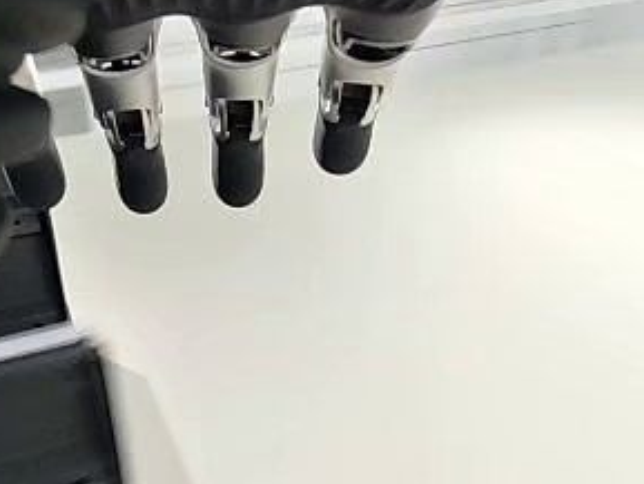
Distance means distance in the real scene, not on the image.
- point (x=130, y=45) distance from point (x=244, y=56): 2.7 cm
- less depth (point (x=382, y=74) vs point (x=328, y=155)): point (x=382, y=74)
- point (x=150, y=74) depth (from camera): 15.0 cm
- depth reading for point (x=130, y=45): 12.6 cm
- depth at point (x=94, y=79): 14.2 cm
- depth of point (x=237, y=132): 17.5 cm
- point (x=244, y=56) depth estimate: 14.5 cm
